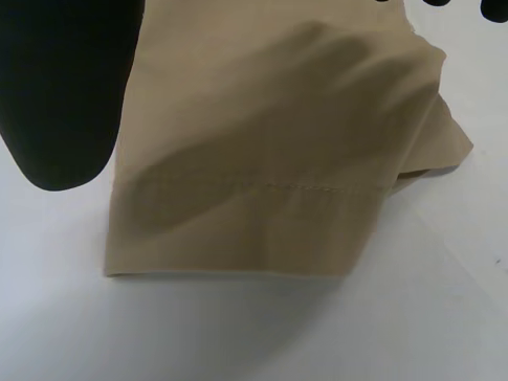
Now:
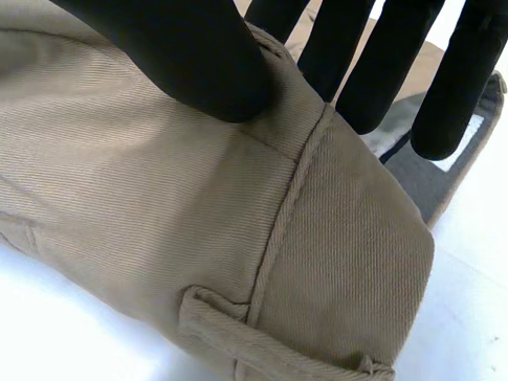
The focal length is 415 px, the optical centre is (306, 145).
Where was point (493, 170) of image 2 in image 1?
out of view
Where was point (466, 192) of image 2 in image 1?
out of view
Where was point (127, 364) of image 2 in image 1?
out of view
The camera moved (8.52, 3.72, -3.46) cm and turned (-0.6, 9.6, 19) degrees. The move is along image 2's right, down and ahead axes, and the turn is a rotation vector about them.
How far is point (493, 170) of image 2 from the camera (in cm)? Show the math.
In image 1: out of view, so can't triangulate
Estimated depth ≈ 28.7 cm
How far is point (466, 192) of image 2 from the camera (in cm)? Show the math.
In image 1: out of view, so can't triangulate
Estimated depth ≈ 26.5 cm
